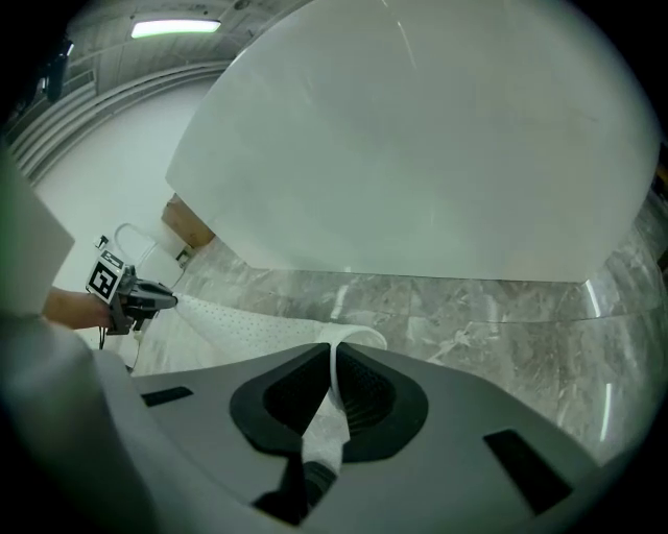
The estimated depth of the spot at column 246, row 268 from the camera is 80.6 centimetres.
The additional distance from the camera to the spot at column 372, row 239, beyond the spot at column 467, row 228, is 11.5 centimetres.
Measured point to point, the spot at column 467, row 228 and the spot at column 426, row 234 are 8.1 centimetres apart.
